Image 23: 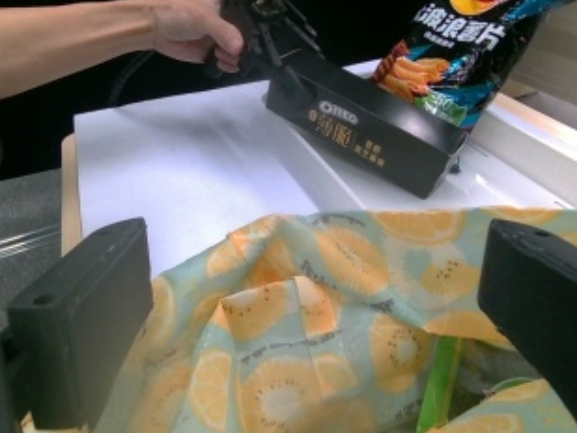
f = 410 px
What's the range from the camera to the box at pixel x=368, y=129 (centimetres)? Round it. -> 37
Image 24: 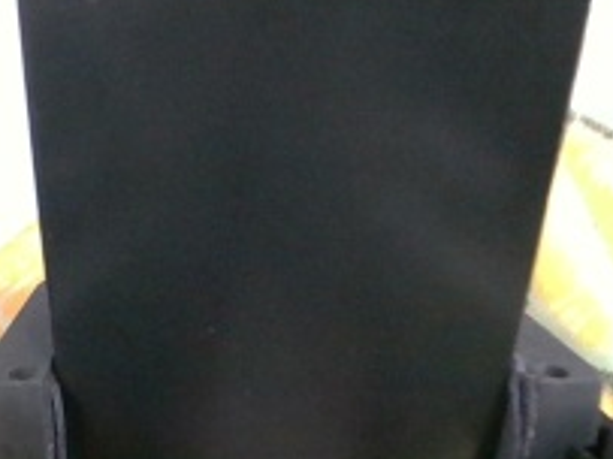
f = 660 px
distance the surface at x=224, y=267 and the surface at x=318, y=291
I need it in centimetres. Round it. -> 1
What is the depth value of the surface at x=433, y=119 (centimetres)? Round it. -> 7
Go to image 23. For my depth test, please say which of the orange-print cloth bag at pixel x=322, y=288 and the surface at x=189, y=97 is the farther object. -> surface at x=189, y=97
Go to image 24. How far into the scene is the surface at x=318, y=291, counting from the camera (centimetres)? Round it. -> 7
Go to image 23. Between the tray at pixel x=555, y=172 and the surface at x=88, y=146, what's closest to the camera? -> tray at pixel x=555, y=172
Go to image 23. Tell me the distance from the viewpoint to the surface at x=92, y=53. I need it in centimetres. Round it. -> 39
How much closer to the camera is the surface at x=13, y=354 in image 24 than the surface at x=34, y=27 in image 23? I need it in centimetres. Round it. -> 29
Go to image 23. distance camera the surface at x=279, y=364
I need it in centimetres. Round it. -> 20
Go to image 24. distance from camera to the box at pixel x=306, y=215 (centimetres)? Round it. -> 7
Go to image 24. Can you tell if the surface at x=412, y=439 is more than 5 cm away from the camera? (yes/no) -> Yes.
